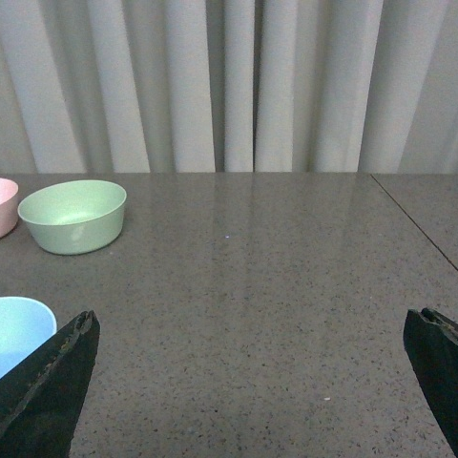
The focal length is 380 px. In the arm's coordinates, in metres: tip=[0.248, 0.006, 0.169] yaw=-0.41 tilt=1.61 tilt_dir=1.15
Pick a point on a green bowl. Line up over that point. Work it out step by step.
Green bowl: at (88, 229)
Spot straight below the gripper: below the picture
Gap right in the picture ≈ -0.139 m
Gap up in the picture ≈ 0.274 m
Picture right, in the arm's axes = (cos(yaw), sin(yaw)) = (cos(-0.41), sin(-0.41)) = (0.917, -0.399)
Picture up, in the arm's axes = (-sin(yaw), cos(yaw)) = (0.399, 0.917)
Move = gap right × picture right + gap up × picture up = -0.139 × (0.917, -0.399) + 0.274 × (0.399, 0.917) = (-0.018, 0.307) m
Target = tip + move = (0.248, 0.006) + (-0.018, 0.307) = (0.230, 0.313) m
Distance to move = √((-0.018)² + 0.307²) = 0.308 m
Lined up already (within 0.02 m)? 0.308 ≥ 0.02, so no
